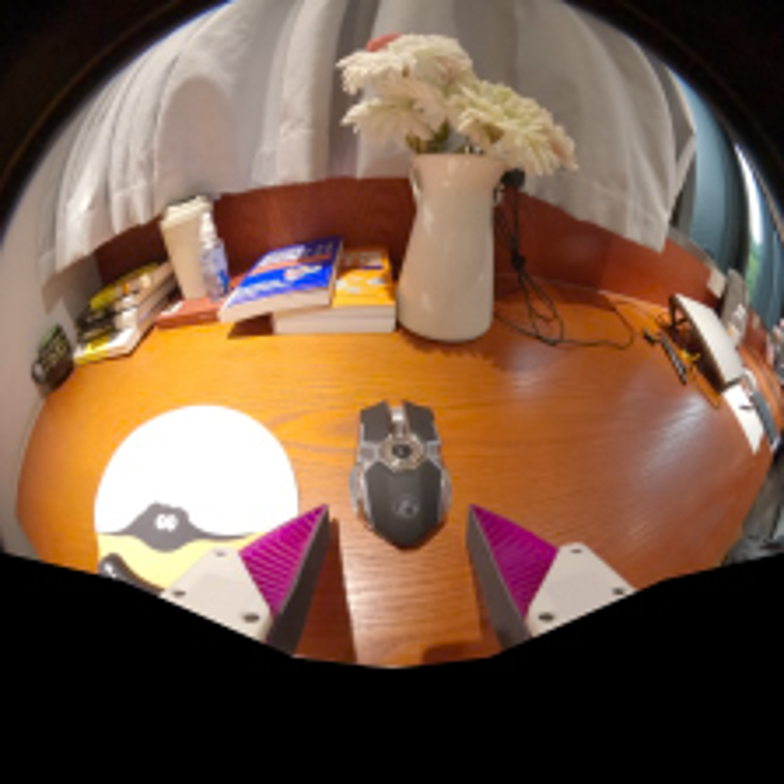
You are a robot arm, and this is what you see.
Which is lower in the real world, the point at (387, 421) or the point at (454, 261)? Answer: The point at (387, 421)
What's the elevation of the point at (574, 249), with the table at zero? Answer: 3.2 inches
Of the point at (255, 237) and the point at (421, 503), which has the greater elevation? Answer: The point at (255, 237)
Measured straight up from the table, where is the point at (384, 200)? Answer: 5.1 inches
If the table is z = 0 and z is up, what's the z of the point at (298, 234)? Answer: 2.9 inches
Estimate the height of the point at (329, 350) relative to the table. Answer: 0.0 inches
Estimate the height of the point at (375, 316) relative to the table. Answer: 0.9 inches
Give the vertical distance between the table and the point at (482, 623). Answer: 0.0 inches
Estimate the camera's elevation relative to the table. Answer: 8.3 inches
